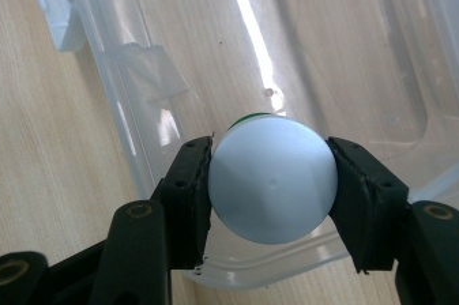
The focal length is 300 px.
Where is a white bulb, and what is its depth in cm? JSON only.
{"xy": [273, 180], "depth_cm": 8.5}
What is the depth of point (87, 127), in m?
0.206
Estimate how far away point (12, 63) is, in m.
0.204
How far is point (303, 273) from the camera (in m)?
0.212
